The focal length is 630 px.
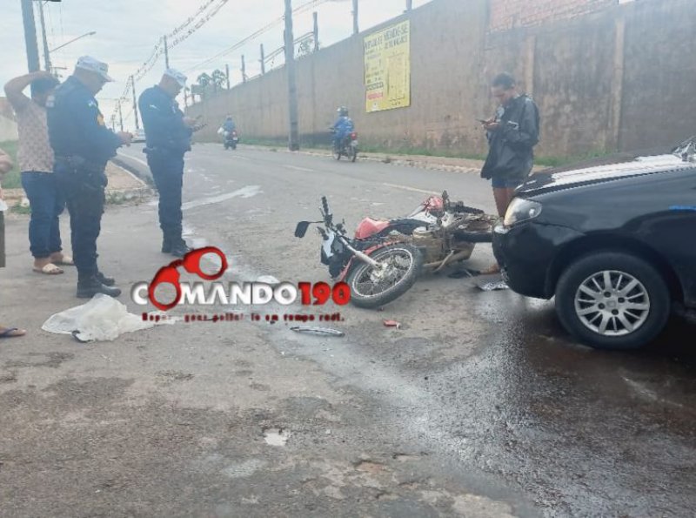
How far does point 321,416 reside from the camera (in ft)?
10.9

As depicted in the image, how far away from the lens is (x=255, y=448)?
300 centimetres

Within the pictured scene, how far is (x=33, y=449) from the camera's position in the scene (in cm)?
300

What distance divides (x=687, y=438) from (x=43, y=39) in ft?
93.4

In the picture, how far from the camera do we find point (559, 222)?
4.13m

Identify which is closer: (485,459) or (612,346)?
(485,459)

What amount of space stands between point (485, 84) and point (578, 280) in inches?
668

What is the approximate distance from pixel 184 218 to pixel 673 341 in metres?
7.86

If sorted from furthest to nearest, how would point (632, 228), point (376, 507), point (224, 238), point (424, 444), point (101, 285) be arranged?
1. point (224, 238)
2. point (101, 285)
3. point (632, 228)
4. point (424, 444)
5. point (376, 507)

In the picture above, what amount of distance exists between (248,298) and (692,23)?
1210 cm

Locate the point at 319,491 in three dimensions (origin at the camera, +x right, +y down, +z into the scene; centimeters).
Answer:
(-12, 97, 264)

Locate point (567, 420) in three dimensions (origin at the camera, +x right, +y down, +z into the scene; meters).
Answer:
(1.12, 0.82, 3.21)

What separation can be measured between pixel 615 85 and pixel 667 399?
1341 centimetres

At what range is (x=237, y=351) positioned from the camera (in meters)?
4.35

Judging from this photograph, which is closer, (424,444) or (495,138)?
(424,444)

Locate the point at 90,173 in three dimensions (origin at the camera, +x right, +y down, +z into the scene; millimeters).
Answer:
(-2202, -728, 5395)

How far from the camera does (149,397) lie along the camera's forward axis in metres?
3.58

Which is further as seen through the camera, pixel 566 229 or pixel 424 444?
pixel 566 229

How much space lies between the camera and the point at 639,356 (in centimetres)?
395

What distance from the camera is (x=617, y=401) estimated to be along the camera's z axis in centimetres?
338

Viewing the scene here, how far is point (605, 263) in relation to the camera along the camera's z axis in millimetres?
3990

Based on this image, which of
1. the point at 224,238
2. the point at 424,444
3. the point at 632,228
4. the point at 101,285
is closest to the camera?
the point at 424,444

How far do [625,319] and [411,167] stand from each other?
15.0m
